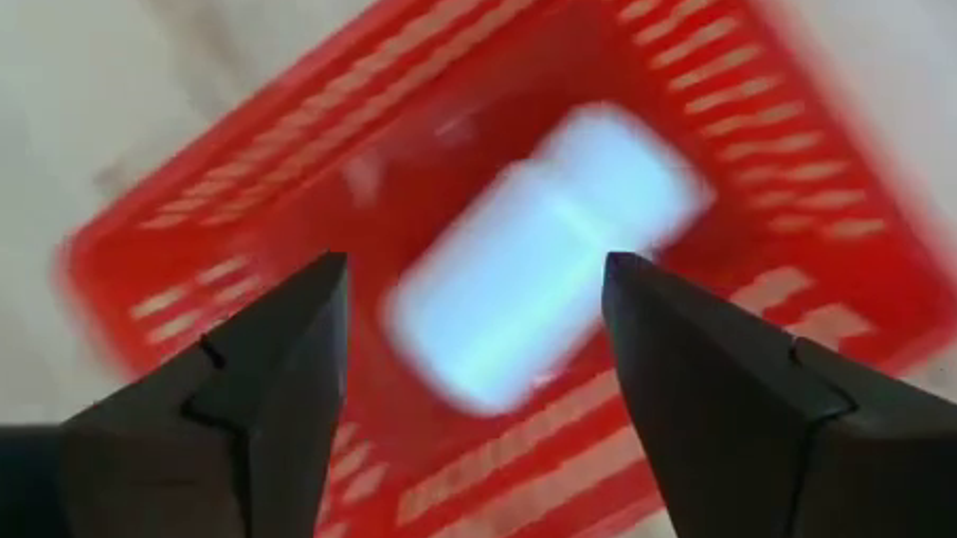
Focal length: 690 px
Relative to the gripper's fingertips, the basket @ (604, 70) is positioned 0.035m to the right, 0.016m up and 0.084m forward.
